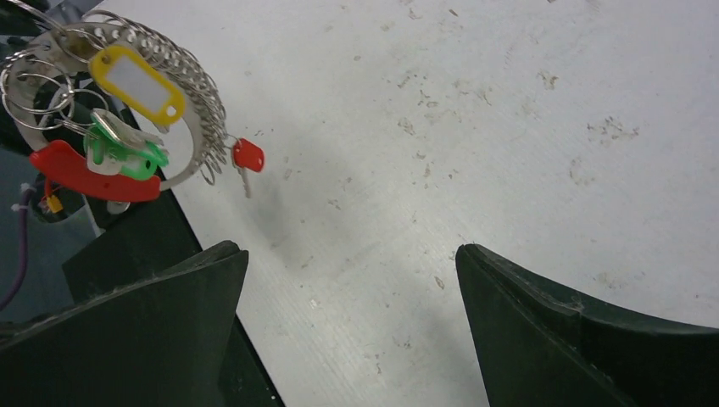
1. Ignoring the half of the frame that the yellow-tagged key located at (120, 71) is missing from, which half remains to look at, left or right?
left
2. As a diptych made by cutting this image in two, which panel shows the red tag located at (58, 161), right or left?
left
